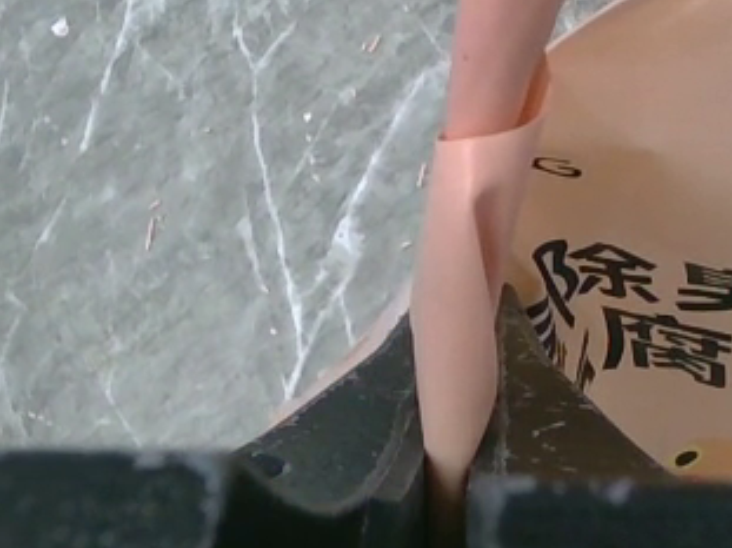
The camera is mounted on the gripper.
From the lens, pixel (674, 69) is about 0.126 m away.
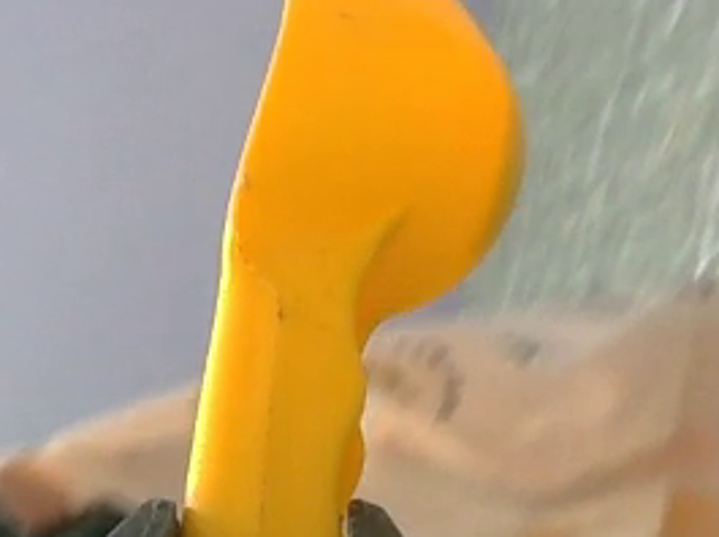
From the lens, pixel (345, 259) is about 0.159 m away.
